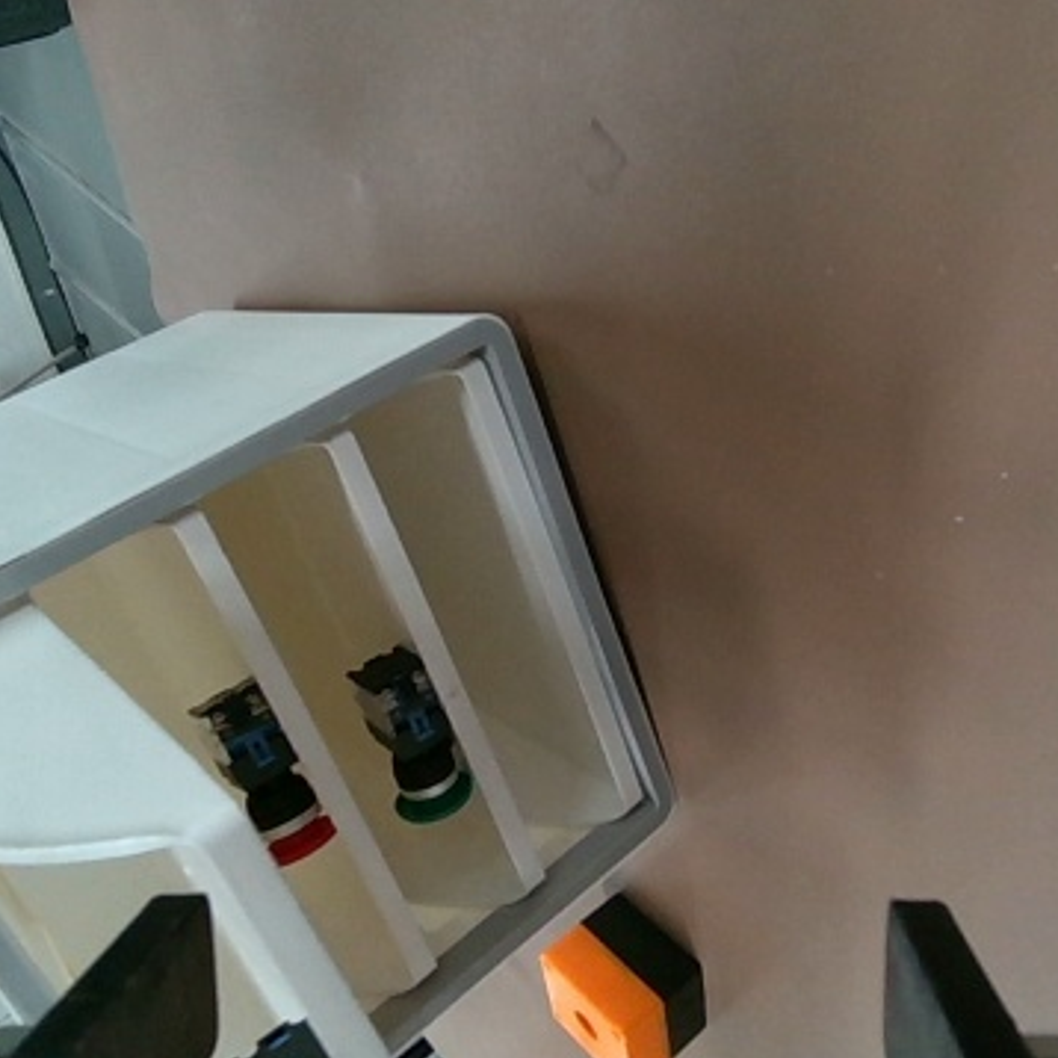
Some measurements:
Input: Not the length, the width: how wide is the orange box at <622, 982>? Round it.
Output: about 9cm
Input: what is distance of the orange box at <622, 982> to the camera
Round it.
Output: about 67cm
